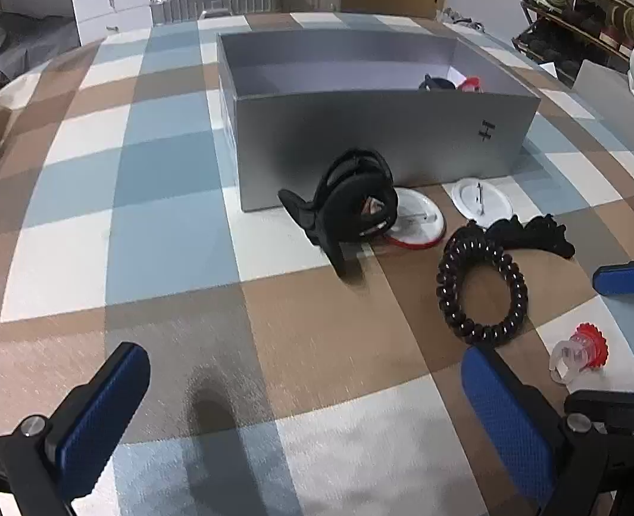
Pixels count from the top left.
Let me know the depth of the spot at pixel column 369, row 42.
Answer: About 22.0 centimeters
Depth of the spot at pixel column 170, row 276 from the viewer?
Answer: About 15.6 centimeters
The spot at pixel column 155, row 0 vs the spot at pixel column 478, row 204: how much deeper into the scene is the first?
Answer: About 75.2 centimeters
